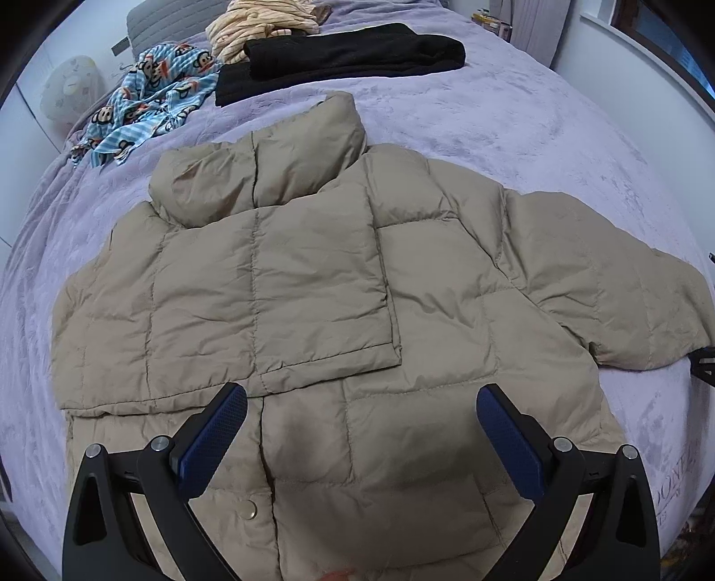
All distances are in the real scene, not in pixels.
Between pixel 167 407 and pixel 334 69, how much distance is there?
534mm

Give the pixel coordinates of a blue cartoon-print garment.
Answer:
[146,98]

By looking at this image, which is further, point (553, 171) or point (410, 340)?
point (553, 171)

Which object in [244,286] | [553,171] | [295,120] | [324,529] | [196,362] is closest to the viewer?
[324,529]

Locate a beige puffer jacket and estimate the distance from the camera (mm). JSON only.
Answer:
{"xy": [313, 286], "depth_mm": 191}

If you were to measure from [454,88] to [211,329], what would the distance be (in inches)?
18.94

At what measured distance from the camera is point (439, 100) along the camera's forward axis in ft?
1.022

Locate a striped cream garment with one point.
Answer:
(259,23)

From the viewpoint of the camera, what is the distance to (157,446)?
2.38 inches

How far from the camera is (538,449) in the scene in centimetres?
6.2

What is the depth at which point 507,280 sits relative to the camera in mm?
178

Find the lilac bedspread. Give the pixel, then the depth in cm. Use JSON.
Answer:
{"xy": [514, 116], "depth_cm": 29.6}

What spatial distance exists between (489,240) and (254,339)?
0.184 meters

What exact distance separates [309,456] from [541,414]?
14.9 centimetres

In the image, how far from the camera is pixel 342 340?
0.588ft

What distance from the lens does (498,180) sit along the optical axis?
24.4 cm

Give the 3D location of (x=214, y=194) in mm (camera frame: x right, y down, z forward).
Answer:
(-129, -99, 206)

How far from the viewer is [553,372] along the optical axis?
0.145m

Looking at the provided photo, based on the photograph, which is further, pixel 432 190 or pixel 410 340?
pixel 432 190

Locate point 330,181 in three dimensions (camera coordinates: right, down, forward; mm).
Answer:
(-24, -104, 213)

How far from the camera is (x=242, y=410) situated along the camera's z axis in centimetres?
10.7
